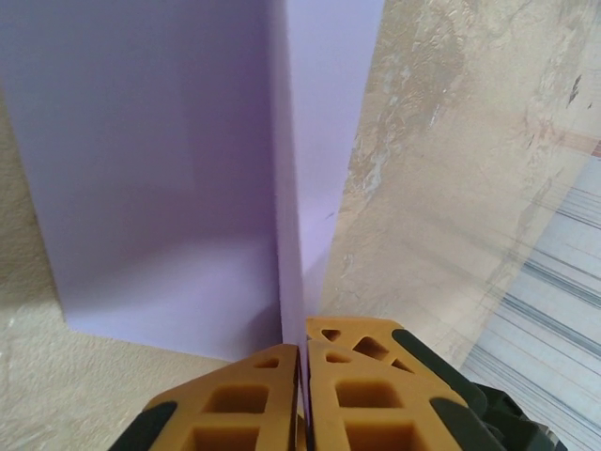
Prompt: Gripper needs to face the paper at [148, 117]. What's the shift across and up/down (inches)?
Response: 1.3 inches to the left and 2.3 inches up, then it's aligned.

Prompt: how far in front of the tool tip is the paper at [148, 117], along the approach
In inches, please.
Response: That'd be 0.5 inches.

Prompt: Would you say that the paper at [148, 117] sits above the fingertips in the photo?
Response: Yes.

